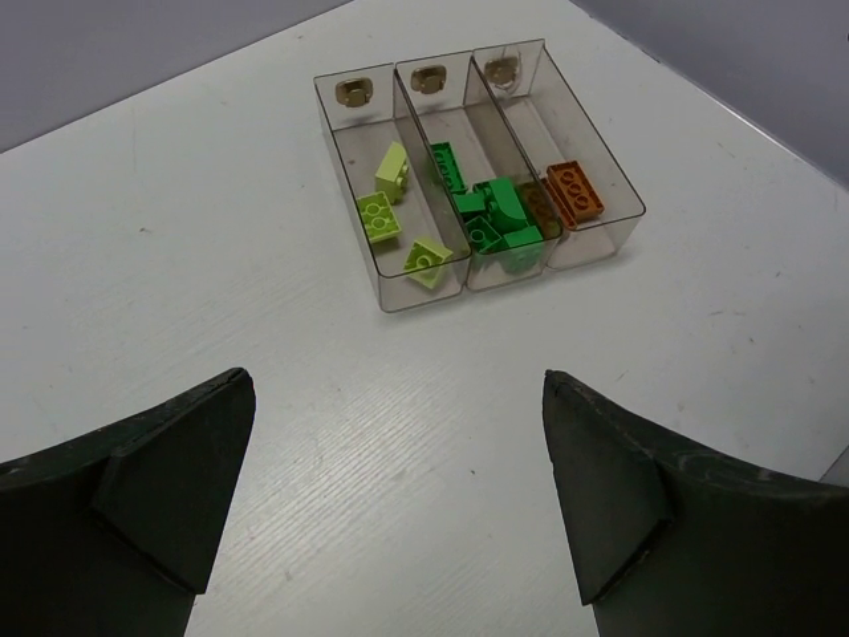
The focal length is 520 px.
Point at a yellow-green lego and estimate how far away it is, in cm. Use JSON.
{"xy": [390, 178], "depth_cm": 47.4}
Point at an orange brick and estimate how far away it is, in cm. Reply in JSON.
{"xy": [567, 178], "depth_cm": 51.2}
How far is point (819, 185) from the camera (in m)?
0.541
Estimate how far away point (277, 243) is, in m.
0.479
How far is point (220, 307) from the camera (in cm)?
44.7
